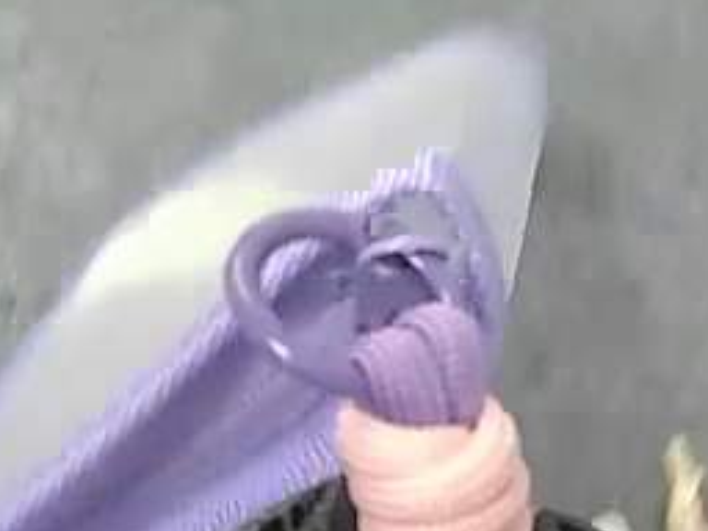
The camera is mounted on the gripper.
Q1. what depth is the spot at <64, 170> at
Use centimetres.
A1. Approx. 36.8 cm

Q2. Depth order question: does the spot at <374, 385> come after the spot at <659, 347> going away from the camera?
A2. No

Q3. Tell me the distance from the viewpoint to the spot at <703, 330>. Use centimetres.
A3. Approx. 36.8 cm

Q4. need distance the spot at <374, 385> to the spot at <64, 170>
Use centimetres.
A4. Approx. 27.0 cm

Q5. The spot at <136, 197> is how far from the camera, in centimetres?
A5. Approx. 36.7 cm

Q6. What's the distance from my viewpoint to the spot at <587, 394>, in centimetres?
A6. Approx. 35.2 cm

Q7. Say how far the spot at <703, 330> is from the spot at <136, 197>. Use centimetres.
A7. Approx. 17.1 cm

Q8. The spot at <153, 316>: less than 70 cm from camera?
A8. Yes

